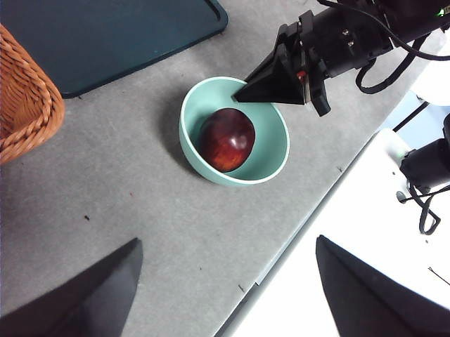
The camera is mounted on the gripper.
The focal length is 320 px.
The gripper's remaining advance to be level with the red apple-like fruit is 19 centimetres.
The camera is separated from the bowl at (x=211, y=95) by 35 centimetres.
